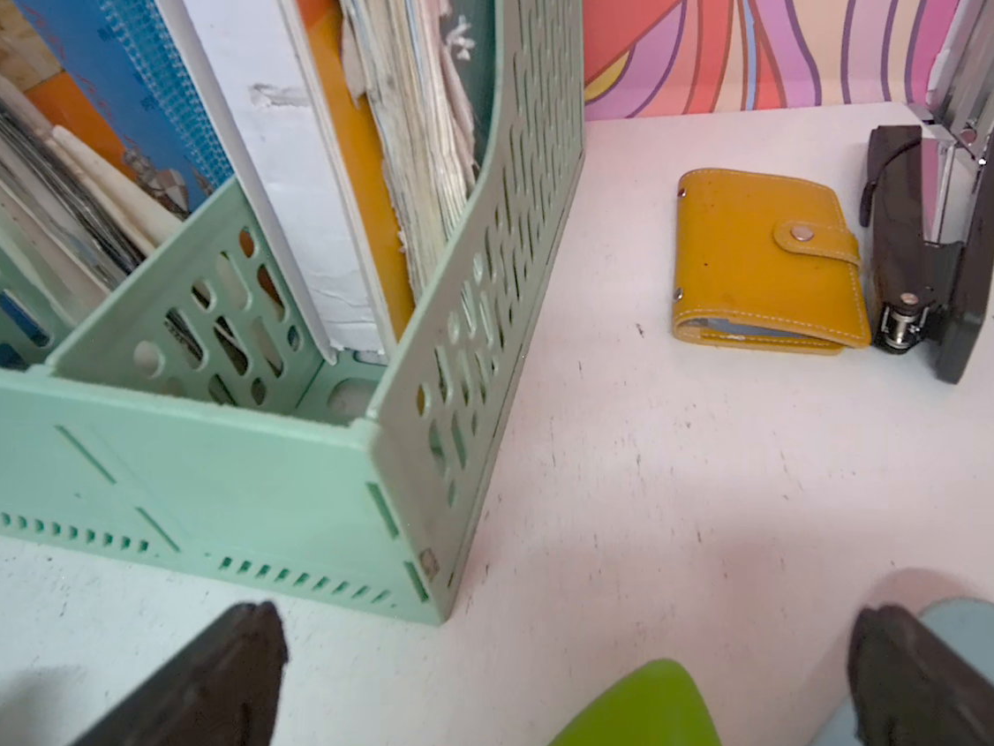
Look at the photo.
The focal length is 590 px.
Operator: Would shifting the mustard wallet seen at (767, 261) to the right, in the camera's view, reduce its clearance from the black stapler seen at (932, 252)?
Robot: Yes
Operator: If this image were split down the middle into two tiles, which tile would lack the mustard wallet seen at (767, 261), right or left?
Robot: Left
